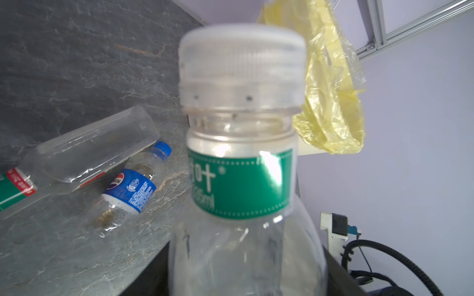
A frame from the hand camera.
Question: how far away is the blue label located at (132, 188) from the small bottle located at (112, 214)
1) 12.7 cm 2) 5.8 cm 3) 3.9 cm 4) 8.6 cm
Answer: 3)

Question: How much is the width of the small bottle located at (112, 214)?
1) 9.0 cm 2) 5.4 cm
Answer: 2)

